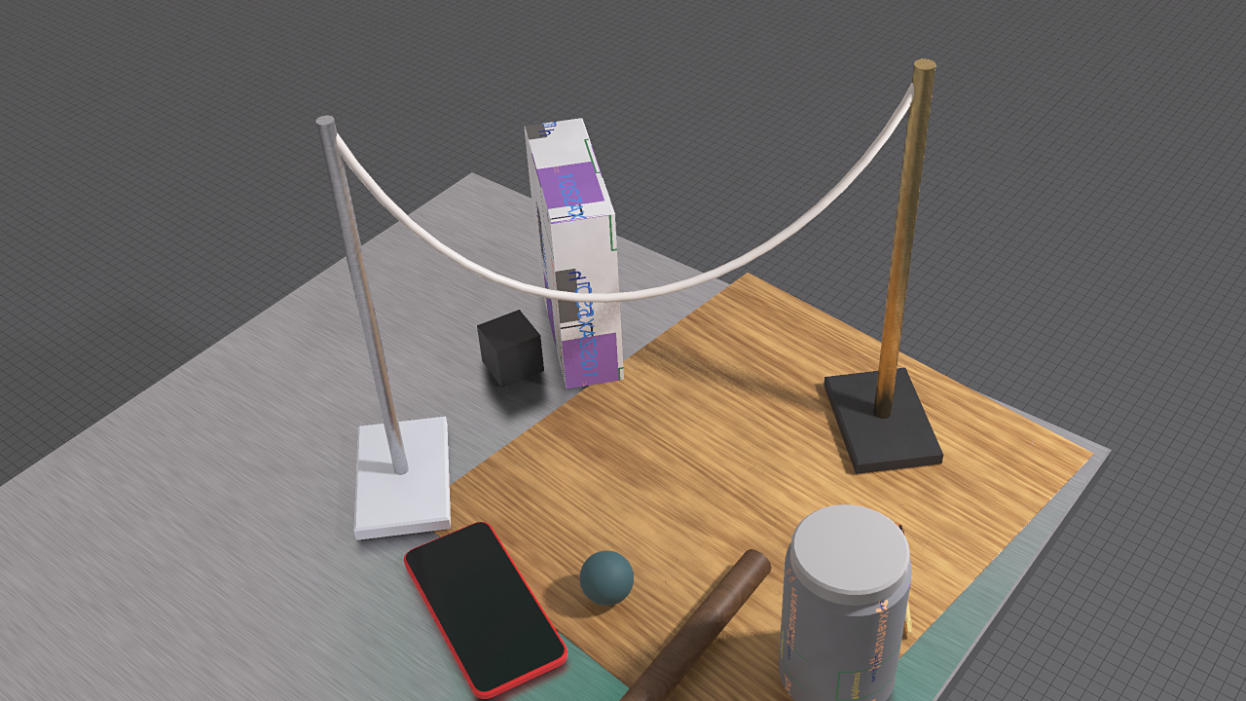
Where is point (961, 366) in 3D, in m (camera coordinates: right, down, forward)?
(0.574, 0.027, 2.226)

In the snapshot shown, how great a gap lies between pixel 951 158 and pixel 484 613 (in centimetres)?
195.4

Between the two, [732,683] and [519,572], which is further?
[519,572]

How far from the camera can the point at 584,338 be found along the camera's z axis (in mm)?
1190

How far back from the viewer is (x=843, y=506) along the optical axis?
910 mm

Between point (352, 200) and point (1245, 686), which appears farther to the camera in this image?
point (352, 200)

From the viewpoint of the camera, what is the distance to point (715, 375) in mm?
1233

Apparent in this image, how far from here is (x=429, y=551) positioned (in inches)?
42.25

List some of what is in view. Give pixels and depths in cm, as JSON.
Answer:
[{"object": "phone", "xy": [485, 609], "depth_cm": 102.6}, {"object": "box", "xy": [575, 250], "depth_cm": 112.5}]

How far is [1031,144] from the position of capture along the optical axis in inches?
107.61

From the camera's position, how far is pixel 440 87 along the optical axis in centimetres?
301.6

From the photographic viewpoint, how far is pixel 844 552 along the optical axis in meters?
0.879

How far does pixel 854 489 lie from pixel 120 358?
5.370ft

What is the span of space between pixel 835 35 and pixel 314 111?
48.49 inches

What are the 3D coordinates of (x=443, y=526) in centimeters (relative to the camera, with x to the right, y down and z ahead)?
(-15.0, 14.7, 109.6)

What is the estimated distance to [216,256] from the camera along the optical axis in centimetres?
255.3

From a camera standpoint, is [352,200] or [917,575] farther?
[352,200]

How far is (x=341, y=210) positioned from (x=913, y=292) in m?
1.608
